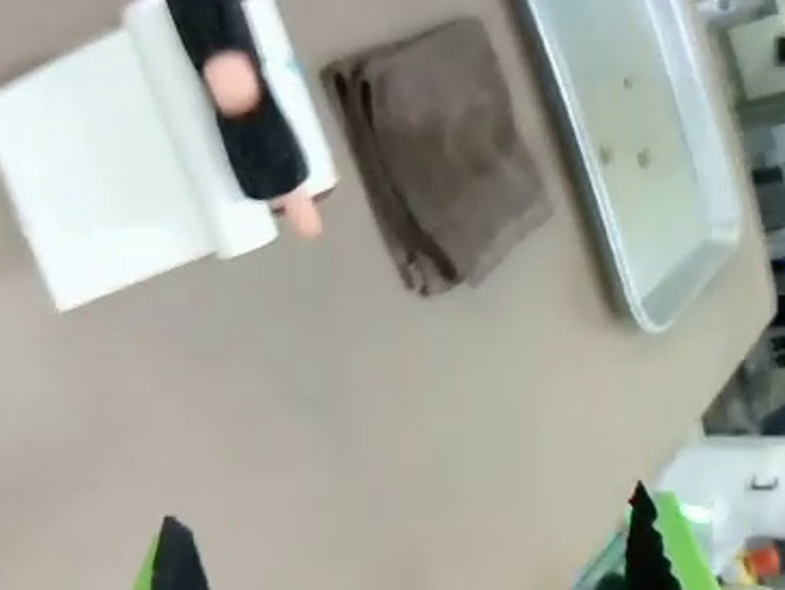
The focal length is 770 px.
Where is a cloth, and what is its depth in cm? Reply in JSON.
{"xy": [454, 188], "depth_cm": 50.7}
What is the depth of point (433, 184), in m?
0.493
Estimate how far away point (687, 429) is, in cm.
76.5
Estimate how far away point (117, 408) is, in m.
0.343
